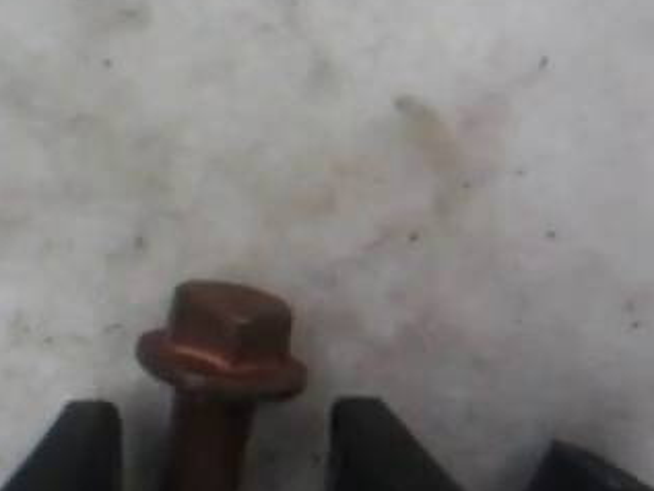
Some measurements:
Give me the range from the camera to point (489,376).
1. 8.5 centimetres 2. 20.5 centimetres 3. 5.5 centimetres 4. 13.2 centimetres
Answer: 4. 13.2 centimetres
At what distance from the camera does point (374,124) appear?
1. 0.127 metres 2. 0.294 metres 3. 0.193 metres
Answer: 1. 0.127 metres
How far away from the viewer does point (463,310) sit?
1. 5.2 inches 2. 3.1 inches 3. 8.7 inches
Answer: 1. 5.2 inches
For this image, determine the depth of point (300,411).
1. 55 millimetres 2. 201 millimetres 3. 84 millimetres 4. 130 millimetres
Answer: 4. 130 millimetres
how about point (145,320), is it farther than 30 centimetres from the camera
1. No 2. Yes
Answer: 1. No
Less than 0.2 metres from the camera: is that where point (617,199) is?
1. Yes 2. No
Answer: 1. Yes
